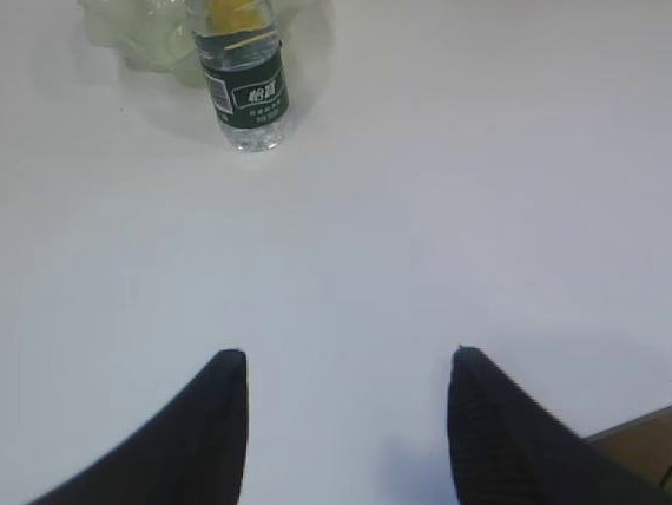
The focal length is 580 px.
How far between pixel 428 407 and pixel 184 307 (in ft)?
0.556

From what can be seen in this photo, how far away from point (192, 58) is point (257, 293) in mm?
248

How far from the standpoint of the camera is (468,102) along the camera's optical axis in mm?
486

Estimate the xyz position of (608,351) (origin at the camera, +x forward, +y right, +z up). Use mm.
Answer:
(350, 163, -59)

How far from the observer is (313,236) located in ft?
1.355

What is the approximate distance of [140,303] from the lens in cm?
38.9

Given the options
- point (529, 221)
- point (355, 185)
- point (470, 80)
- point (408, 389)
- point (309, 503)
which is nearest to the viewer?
point (309, 503)

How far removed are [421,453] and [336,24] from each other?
41.6cm

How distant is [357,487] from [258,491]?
0.053 meters

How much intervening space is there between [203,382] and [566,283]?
12.79 inches

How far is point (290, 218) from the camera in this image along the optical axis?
424 mm

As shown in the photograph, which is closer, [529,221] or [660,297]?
[660,297]

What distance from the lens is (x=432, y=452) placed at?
12.73 inches

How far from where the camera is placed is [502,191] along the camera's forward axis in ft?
1.396

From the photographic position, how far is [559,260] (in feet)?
1.274

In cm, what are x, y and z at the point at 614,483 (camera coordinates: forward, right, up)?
(7.4, 3.5, -2.9)

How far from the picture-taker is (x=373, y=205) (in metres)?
0.426

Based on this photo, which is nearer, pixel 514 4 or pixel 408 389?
pixel 408 389

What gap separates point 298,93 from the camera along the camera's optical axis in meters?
0.509

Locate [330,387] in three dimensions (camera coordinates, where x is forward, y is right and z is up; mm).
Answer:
(347, -3, -80)

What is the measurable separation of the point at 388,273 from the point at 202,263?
130 millimetres

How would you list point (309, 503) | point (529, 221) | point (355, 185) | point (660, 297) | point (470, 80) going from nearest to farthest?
point (309, 503), point (660, 297), point (529, 221), point (355, 185), point (470, 80)

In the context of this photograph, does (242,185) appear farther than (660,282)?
Yes
